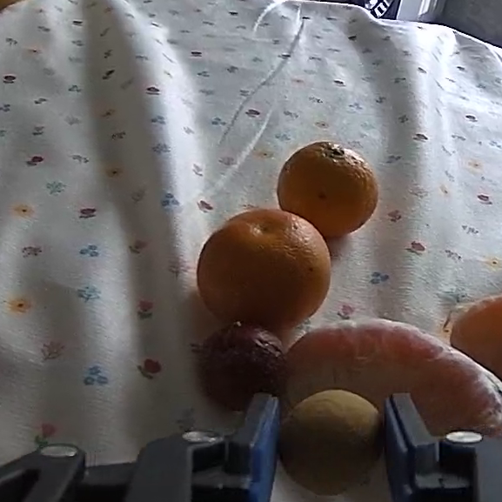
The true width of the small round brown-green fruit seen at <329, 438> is 2.1 centimeters.
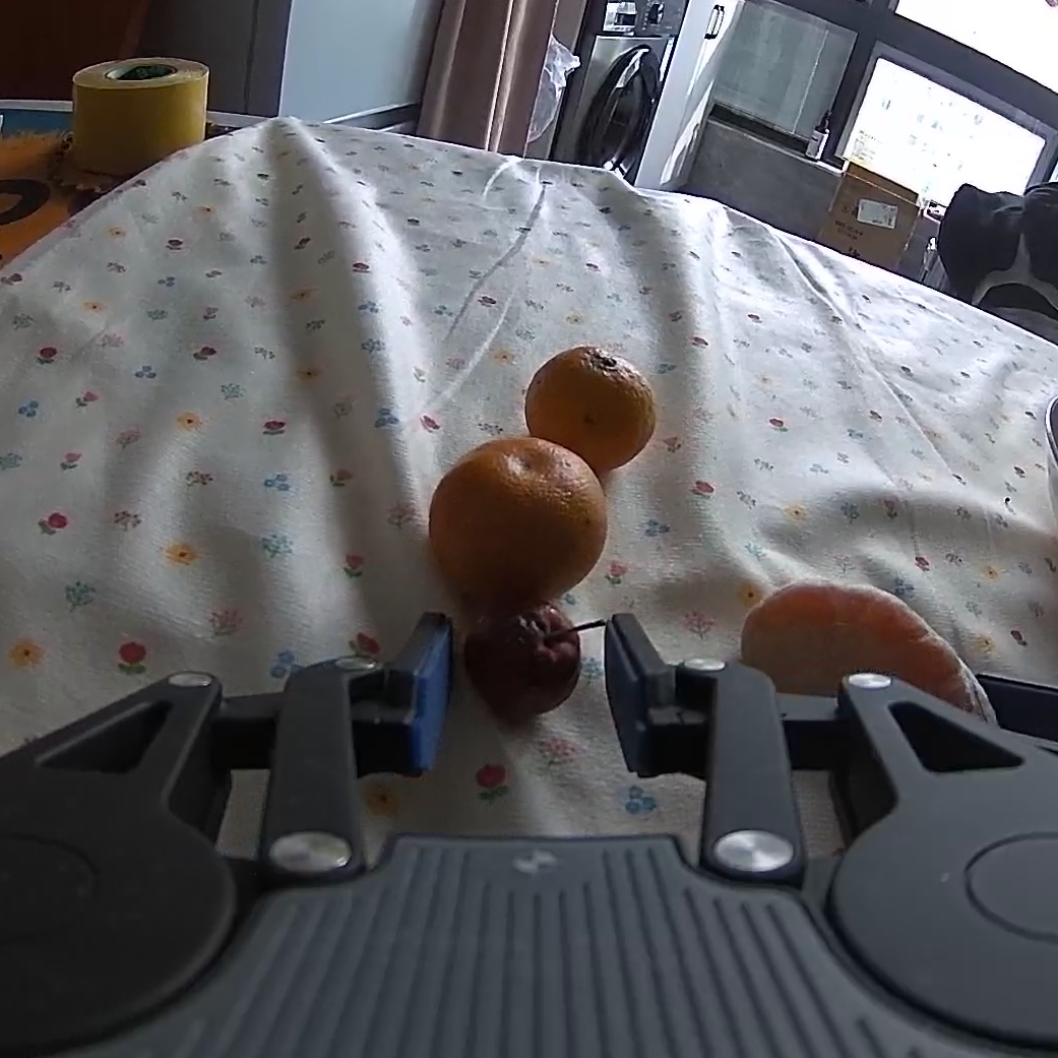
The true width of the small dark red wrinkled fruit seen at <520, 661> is 2.4 centimeters.
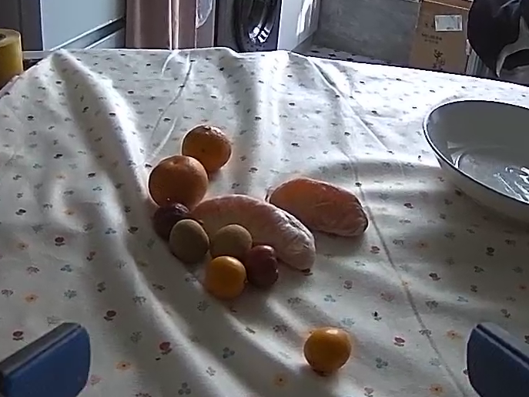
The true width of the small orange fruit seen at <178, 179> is 4.2 centimeters.
